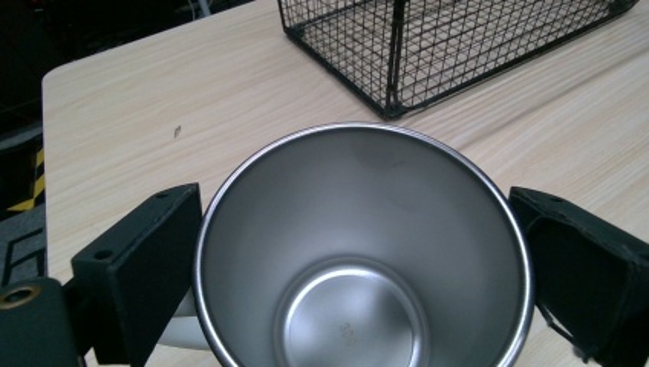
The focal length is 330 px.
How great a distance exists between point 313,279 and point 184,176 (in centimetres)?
18.6

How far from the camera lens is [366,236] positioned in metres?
0.108

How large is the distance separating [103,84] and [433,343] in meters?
0.408

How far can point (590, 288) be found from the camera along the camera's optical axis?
0.066 metres

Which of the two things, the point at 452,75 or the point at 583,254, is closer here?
the point at 583,254

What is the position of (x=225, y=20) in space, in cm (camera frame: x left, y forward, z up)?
(13.0, 43.4, 21.5)

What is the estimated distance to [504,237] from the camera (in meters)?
0.083

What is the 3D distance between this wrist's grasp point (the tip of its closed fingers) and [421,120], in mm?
184

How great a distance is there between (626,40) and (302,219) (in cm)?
39.8

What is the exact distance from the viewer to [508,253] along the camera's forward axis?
82mm

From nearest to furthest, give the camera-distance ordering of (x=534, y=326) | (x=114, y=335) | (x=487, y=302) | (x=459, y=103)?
(x=114, y=335)
(x=487, y=302)
(x=534, y=326)
(x=459, y=103)

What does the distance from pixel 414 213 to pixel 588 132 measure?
0.757 ft

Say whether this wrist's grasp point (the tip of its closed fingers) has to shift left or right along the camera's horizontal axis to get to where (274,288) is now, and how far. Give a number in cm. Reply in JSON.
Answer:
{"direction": "left", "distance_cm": 2.5}

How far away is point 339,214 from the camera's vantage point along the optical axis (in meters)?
0.106

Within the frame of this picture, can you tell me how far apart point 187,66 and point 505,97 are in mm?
323

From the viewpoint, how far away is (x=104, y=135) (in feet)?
0.988

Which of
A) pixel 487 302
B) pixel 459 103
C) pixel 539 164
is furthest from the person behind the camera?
pixel 459 103

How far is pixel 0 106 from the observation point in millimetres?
1164

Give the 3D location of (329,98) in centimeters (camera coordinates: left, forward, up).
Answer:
(-0.5, 30.4, 7.8)

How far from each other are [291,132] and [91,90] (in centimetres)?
24.0

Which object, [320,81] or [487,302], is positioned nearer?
[487,302]

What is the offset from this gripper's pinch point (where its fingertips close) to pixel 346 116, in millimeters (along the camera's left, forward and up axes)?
(-9, 171, 65)

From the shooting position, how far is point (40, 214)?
1012 mm

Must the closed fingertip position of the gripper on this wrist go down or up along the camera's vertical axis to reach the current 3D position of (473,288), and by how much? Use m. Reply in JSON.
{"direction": "down", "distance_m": 0.020}

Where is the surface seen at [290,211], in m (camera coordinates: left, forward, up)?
(0.011, 0.101, -0.009)

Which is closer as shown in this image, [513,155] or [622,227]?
[622,227]

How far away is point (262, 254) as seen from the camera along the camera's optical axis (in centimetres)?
9.9
